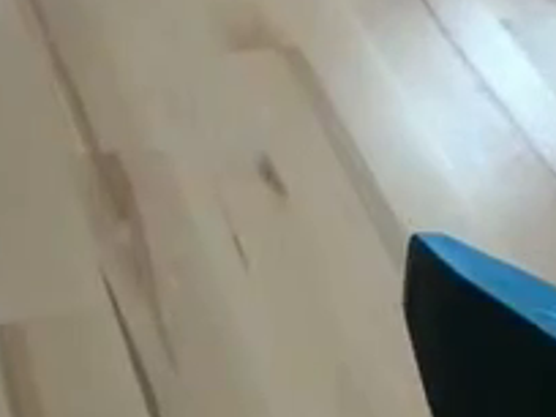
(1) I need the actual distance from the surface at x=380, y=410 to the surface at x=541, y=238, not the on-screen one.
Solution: Estimated: 0.125m.
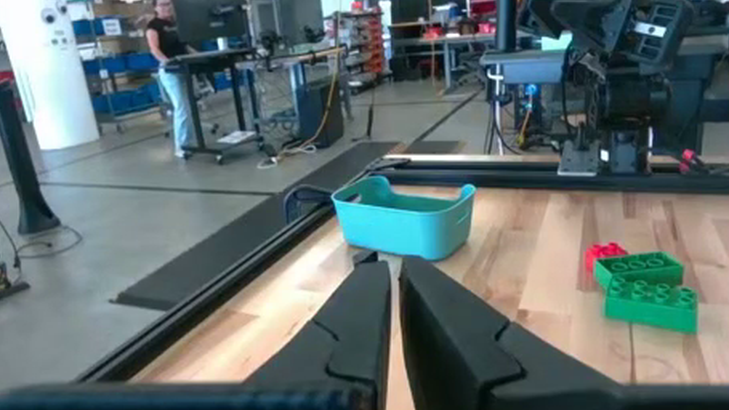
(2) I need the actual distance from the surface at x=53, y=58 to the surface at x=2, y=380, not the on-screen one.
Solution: Estimated: 3.732m.
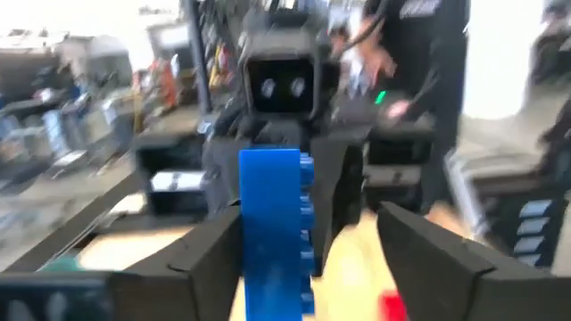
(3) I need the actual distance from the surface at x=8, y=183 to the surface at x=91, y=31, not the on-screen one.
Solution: Estimated: 2.227m.
